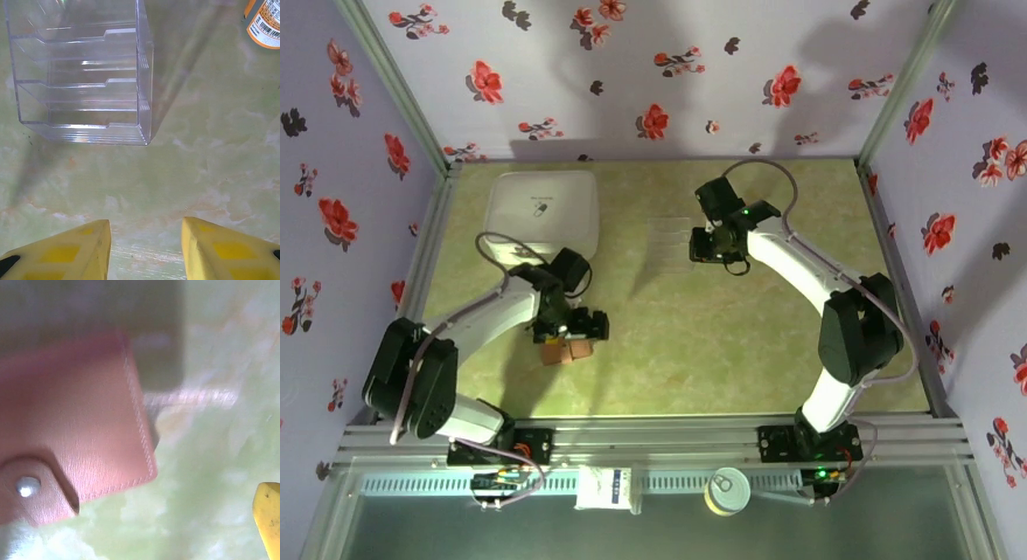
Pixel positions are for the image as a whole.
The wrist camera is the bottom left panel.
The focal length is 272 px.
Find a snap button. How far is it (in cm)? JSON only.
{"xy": [27, 487], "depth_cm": 11.1}
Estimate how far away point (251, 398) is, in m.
0.135
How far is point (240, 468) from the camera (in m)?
0.154
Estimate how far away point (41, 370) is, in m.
0.093
